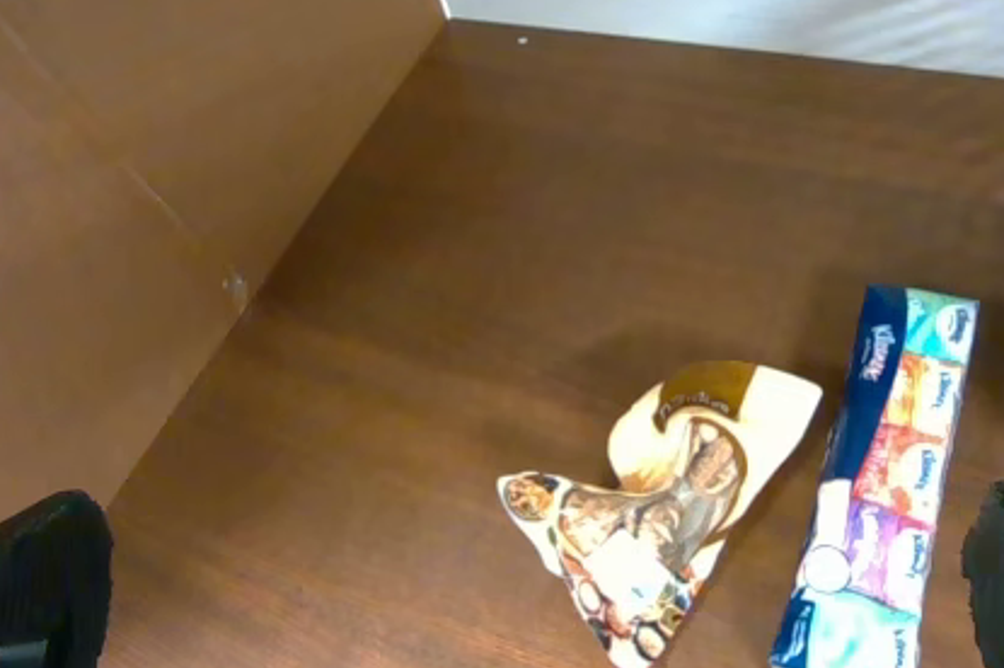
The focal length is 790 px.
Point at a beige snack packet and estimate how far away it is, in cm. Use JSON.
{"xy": [705, 436], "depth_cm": 52.1}
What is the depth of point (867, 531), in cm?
45.1
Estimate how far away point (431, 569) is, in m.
0.546
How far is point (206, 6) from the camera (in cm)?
61.8
